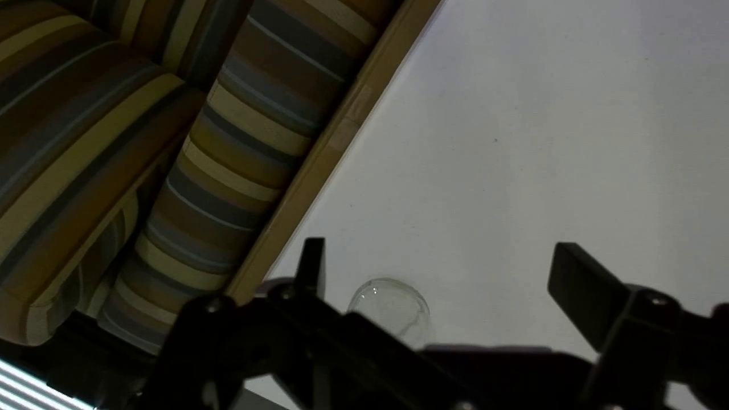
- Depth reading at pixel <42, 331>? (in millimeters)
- 419 mm
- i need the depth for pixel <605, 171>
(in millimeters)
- 396 mm
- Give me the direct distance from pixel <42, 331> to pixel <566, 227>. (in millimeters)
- 536 mm
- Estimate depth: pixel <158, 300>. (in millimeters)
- 508 mm
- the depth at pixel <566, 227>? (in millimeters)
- 418 mm
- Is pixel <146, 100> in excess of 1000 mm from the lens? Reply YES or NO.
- NO
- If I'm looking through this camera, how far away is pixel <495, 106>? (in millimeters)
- 377 mm
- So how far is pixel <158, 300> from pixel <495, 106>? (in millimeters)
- 442 mm
